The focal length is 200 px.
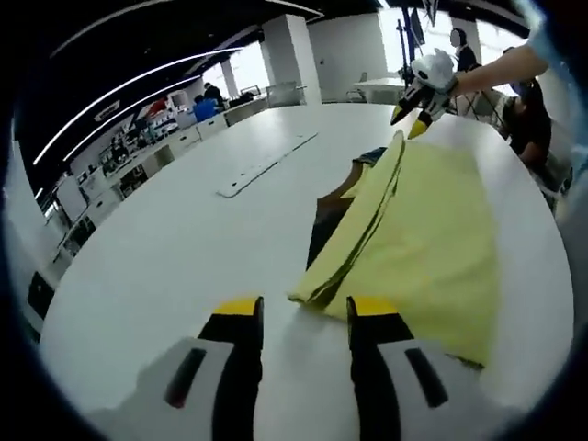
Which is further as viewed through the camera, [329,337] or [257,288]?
[257,288]

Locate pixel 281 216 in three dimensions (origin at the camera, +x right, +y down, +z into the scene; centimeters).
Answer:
(-2.7, 0.0, 24.1)

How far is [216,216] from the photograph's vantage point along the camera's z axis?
0.895 ft

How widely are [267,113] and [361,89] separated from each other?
5.117 feet

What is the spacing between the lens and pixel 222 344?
0.064 m

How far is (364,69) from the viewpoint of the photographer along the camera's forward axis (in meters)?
3.354

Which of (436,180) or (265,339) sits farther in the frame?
(436,180)

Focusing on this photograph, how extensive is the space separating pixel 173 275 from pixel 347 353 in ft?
0.711

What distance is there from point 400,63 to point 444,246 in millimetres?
4767

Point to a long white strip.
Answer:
[266,165]

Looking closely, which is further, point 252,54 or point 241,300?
point 252,54

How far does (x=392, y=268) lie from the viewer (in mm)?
147

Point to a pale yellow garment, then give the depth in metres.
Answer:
(432, 239), 0.159 metres

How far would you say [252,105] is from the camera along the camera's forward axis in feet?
7.531

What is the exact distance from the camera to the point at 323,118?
1.892 ft

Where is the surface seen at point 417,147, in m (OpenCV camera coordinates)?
(0.216, -0.129, 0.304)

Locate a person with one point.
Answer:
(528,119)

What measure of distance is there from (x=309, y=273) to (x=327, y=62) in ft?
16.902

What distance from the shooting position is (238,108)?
2.144 m

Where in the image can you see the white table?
[184,248]

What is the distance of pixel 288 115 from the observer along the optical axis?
2.393 ft
